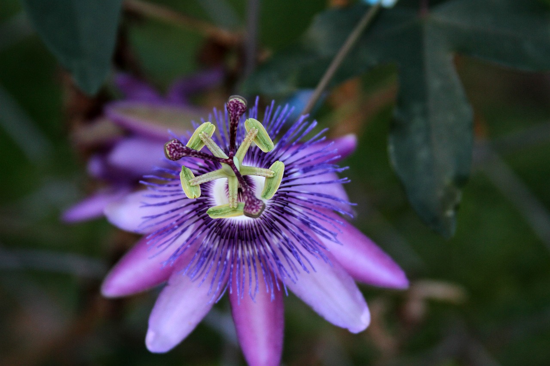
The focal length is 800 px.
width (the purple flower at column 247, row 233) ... 7.5 centimeters
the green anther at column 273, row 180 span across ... 0.4 centimeters
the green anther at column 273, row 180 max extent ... 1.1 centimeters
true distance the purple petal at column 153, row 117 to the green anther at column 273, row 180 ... 5.8 centimeters
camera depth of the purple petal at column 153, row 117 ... 25.2 centimeters
